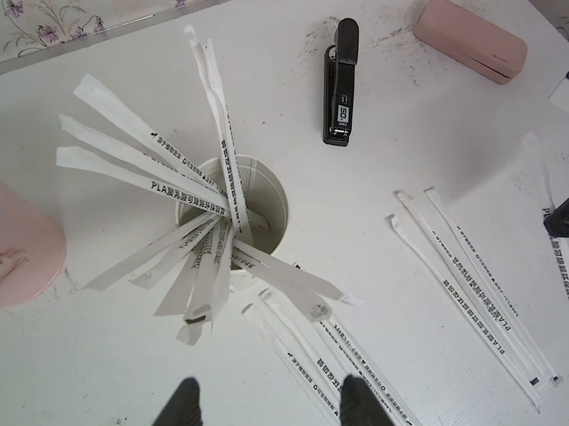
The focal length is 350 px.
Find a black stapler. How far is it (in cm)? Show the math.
Pixel: (340, 67)
Opposite edges: (333, 144), (343, 18)
Apparent size = √((343 - 333)² + (144 - 18)²) = 126 px
Real size ≈ 15.3 cm
Depth = focal length · real size / apparent size = 350 · 15.3 / 126 = 42.5 cm
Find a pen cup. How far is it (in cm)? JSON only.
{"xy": [12, 269], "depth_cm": 28.2}
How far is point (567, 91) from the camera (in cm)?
27.8
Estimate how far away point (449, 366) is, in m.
0.373
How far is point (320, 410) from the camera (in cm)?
34.1
